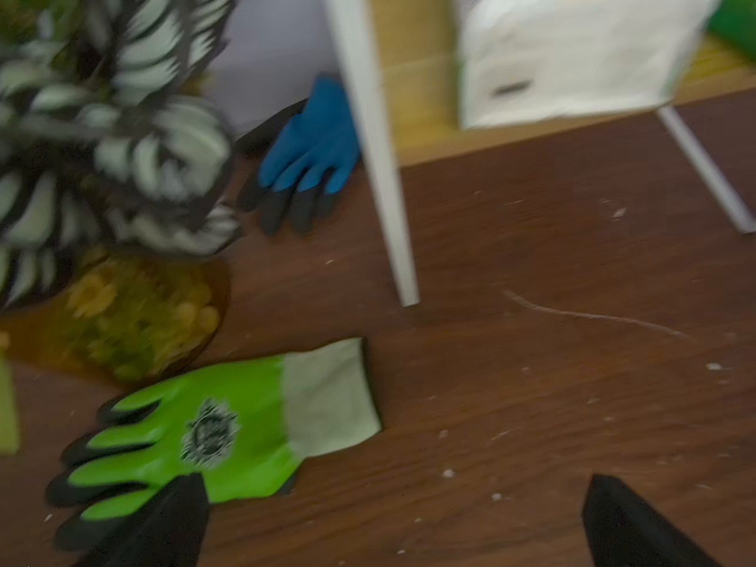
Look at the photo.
1. How far apart are the fingertips and the green glove near (219,428)? Tell me briefly.
Something like 22.8 cm.
